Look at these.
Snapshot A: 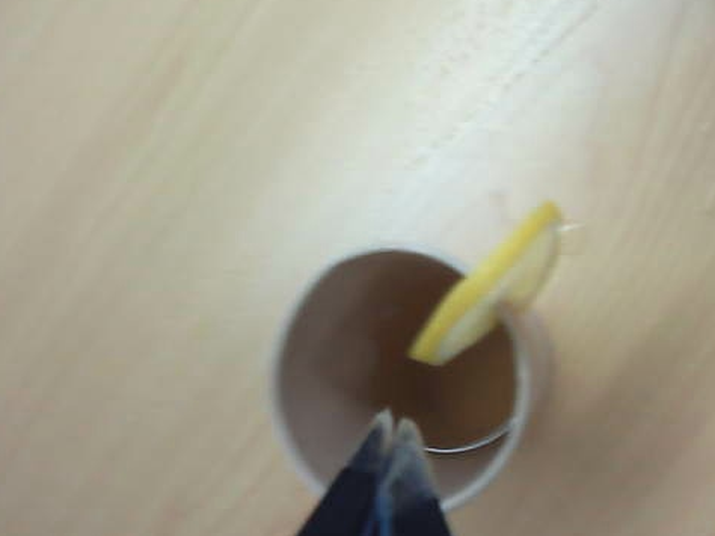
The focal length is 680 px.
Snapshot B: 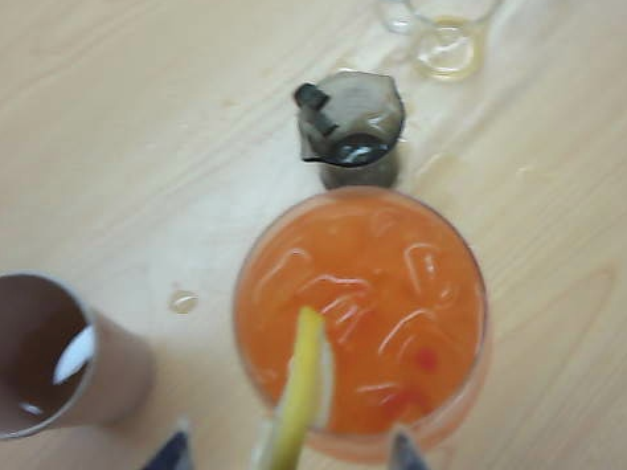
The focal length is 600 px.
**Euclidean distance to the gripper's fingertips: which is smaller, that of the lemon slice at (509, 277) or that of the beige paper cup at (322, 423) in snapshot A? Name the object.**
lemon slice

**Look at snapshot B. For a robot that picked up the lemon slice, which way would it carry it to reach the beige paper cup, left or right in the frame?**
left

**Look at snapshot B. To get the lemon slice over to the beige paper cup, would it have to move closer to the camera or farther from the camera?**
farther

